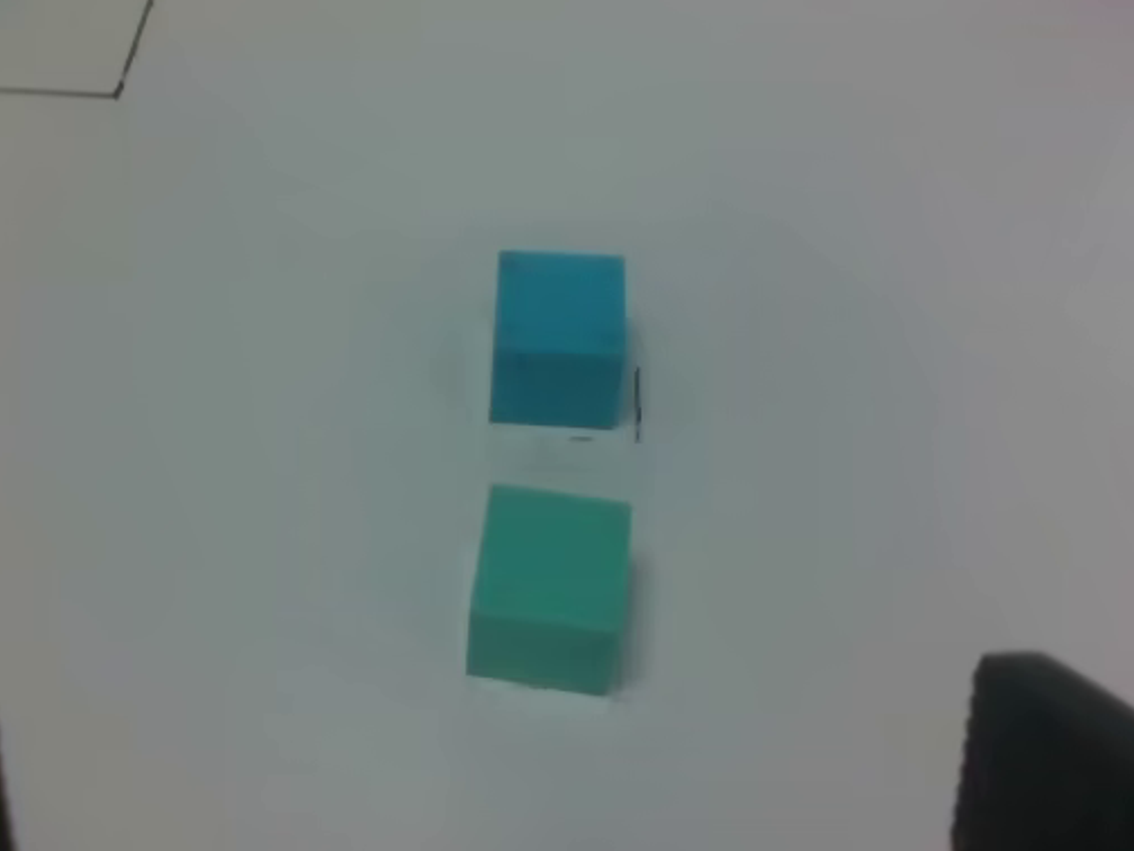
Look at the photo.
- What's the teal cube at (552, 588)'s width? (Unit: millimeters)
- Approx. 41mm
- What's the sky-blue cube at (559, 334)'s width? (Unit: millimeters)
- Approx. 40mm
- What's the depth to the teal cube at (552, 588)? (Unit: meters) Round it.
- Approx. 0.36m
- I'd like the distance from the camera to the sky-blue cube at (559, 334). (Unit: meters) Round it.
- Approx. 0.42m
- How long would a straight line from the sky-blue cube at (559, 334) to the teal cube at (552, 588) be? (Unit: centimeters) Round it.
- Approx. 9cm
